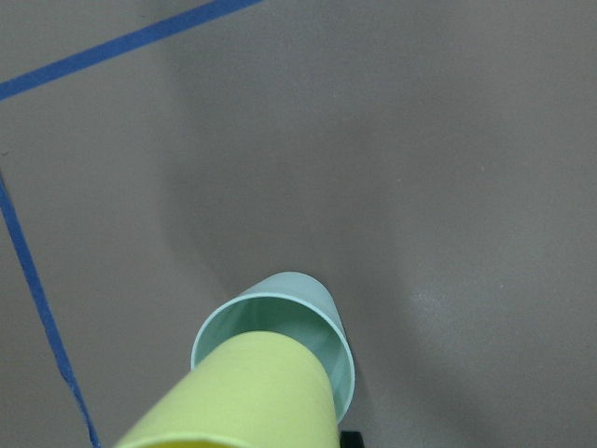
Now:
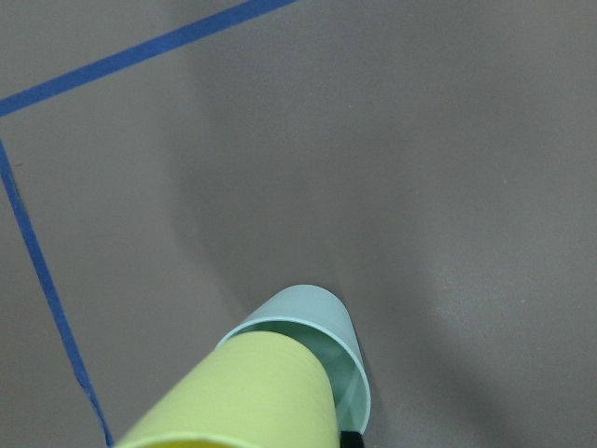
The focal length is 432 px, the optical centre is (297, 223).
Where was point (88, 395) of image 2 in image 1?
[71, 387]
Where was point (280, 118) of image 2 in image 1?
[266, 107]
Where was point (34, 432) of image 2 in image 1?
[14, 427]
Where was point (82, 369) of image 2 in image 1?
[65, 360]
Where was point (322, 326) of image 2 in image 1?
[307, 302]
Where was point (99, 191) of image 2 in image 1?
[85, 180]
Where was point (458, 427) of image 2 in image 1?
[441, 412]
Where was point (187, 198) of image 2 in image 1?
[174, 186]
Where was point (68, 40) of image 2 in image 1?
[56, 30]
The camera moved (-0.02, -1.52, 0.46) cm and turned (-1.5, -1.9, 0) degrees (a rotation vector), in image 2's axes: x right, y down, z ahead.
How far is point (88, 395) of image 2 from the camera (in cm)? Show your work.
Match in image 1: (71, 387)
Lens distortion: small
Corrected for the turn = (71, 387) rotated by (1.5, 1.9, 0) degrees = (91, 372)
Parallax in y = 372 − 395 = -23 px
Pixels from centre = 372 − 223 = 149 px
Depth = (focal length × move down − pixels from centre × move ahead) / parallax = (432 × (-1.52) − 149 × 0.46) / (-23) = (-656.64 − 68.54) / (-23) = -725.18 / (-23) = 31.5 cm
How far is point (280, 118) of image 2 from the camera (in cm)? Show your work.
Match in image 1: (266, 107)
Lens distortion: small
Corrected for the turn = (266, 107) rotated by (1.5, 1.9, 0) degrees = (280, 95)
Parallax in y = 95 − 118 = -23 px
Pixels from centre = 95 − 223 = -128 px
Depth = (focal length × move down − pixels from centre × move ahead) / parallax = (432 × (-1.52) − (-128) × 0.46) / (-23) = (-656.64 − (-58.88)) / (-23) = -597.76 / (-23) = 26.0 cm
